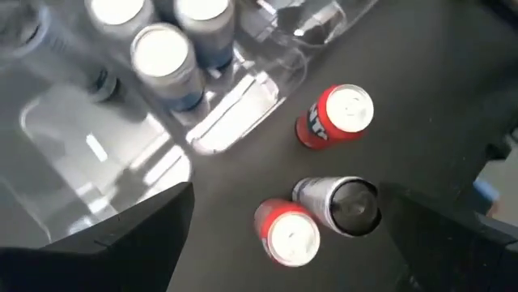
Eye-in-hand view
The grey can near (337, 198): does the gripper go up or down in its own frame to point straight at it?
Down.
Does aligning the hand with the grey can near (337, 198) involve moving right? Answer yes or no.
Yes
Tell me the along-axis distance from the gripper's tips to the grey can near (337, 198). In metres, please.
Approx. 0.121 m.
